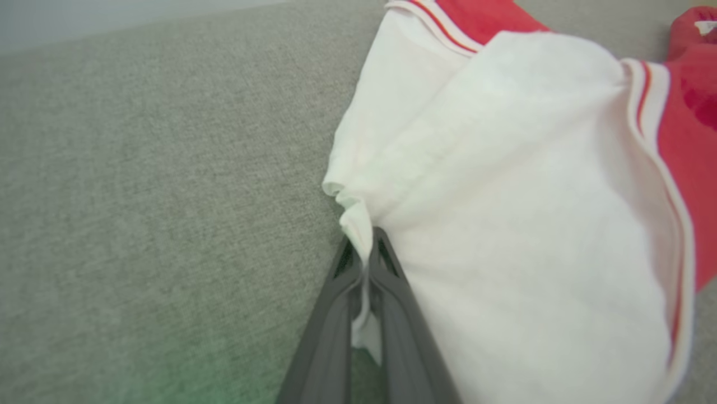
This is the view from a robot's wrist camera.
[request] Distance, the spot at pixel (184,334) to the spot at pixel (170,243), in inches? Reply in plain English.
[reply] About 1.1 inches apart.
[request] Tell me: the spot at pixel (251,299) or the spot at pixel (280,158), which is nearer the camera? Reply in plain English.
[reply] The spot at pixel (251,299), it seems.
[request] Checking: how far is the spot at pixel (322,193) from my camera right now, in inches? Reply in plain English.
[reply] Somewhere near 3.9 inches.
